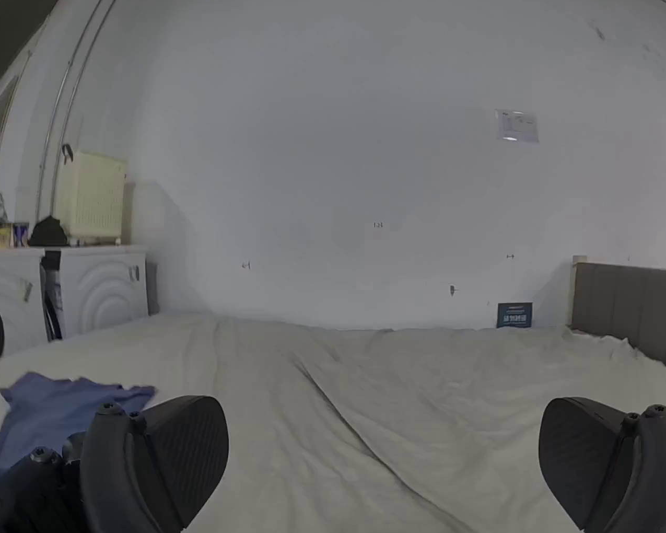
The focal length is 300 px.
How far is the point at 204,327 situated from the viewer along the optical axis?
3.849 feet

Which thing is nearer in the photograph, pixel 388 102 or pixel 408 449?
pixel 408 449

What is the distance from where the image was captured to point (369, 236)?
1.307 meters

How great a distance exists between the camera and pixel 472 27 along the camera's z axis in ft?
3.670

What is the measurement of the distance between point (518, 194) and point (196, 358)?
4.702 feet

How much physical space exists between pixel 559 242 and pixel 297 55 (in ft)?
5.430

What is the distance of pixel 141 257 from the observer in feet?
4.624

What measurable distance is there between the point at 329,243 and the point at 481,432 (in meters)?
1.029

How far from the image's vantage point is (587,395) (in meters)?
0.471

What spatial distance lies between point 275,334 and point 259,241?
0.502m

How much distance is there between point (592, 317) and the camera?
33.19 inches

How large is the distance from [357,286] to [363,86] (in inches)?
38.23

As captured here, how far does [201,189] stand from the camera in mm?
1495

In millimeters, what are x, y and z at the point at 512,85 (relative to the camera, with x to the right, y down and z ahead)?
(859, -911, 1105)

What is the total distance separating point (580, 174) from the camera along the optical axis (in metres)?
1.056

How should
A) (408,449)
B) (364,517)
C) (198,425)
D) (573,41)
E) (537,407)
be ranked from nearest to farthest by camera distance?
(198,425) → (364,517) → (408,449) → (537,407) → (573,41)

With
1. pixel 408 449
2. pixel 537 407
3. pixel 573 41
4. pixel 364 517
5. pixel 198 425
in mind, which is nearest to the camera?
pixel 198 425

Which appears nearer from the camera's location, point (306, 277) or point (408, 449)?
point (408, 449)

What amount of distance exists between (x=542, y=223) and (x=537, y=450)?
3.635 feet

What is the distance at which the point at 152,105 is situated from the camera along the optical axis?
1.573m

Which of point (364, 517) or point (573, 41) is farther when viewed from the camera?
point (573, 41)

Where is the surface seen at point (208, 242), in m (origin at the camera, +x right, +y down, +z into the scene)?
(-0.660, -0.119, 1.494)

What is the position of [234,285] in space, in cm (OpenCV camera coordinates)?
(-50.0, 9.7, 146.6)
